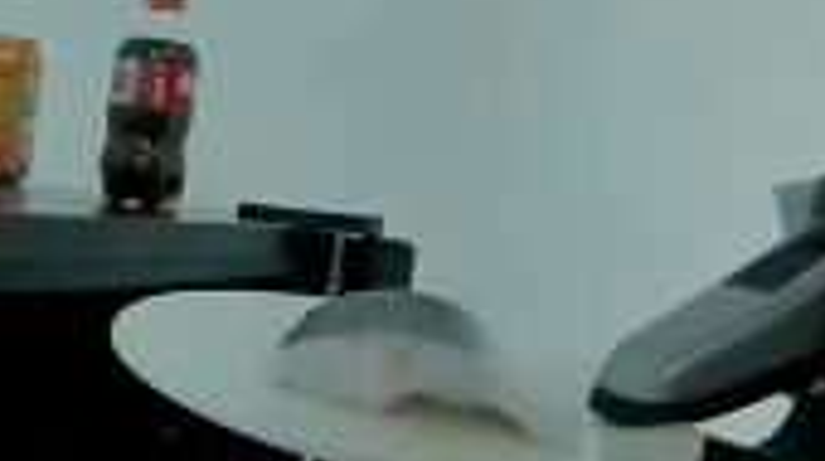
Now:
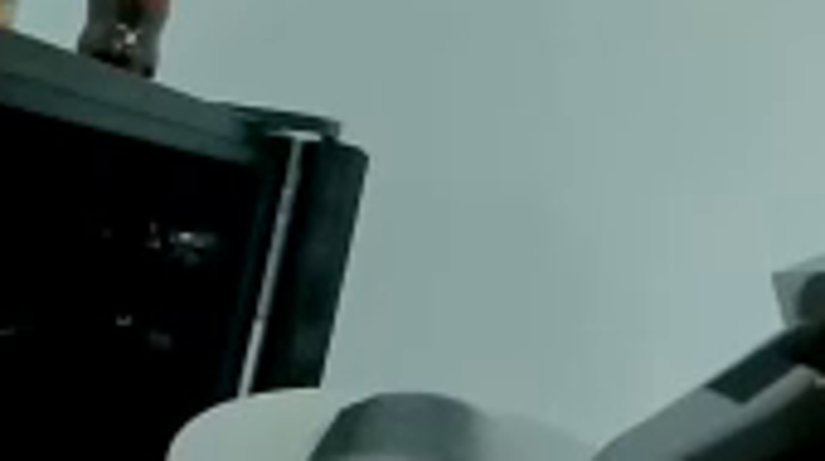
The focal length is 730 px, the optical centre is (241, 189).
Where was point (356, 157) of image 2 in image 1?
[401, 249]
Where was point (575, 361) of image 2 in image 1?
hidden
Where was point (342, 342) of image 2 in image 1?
hidden
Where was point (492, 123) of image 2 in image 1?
[540, 173]
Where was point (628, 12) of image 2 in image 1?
[672, 43]
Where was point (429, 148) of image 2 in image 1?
[476, 203]
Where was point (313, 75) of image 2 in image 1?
[350, 137]
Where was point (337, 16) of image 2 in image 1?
[370, 74]
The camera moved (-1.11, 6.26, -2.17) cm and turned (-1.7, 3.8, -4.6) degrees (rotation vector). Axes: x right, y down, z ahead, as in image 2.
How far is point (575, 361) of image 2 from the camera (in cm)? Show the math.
In image 1: hidden, so can't triangulate
Depth by eye ≈ 81.8 cm
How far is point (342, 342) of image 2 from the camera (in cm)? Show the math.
In image 1: hidden, so can't triangulate
Depth by eye ≈ 89.1 cm
